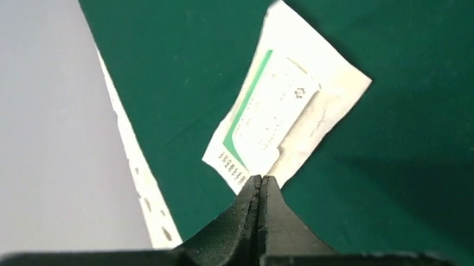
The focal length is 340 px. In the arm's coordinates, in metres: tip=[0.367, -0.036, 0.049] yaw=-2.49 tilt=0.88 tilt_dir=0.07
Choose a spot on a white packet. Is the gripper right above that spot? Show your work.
White packet: at (300, 87)
Going straight down, the gripper lands at: (311, 156)
Error right in the image ≈ -0.009 m
Error up in the image ≈ 0.034 m
Image right, in the arm's axes = (cos(yaw), sin(yaw)) = (cos(-2.49), sin(-2.49)) = (-0.795, -0.606)
Image up, in the arm's axes = (-sin(yaw), cos(yaw)) = (0.606, -0.795)
Move = error right × image right + error up × image up = -0.009 × (-0.795, -0.606) + 0.034 × (0.606, -0.795) = (0.028, -0.022) m
Goal = tip + move = (0.367, -0.036) + (0.028, -0.022) = (0.395, -0.058) m
Distance to move = √(0.028² + (-0.022)²) = 0.036 m
Lined up (within 0.02 m)? 0.036 ≥ 0.02, so no
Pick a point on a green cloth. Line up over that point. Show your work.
Green cloth: at (435, 3)
Going straight down, the gripper lands at: (311, 156)
Error right in the image ≈ 0.048 m
Error up in the image ≈ 0.075 m
Image right, in the arm's axes = (cos(yaw), sin(yaw)) = (cos(-2.49), sin(-2.49)) = (-0.795, -0.606)
Image up, in the arm's axes = (-sin(yaw), cos(yaw)) = (0.606, -0.795)
Move = error right × image right + error up × image up = 0.048 × (-0.795, -0.606) + 0.075 × (0.606, -0.795) = (0.007, -0.089) m
Goal = tip + move = (0.367, -0.036) + (0.007, -0.089) = (0.374, -0.125) m
Distance to move = √(0.007² + (-0.089)²) = 0.089 m
Lined up to begin with (within 0.02 m)? 0.089 ≥ 0.02, so no
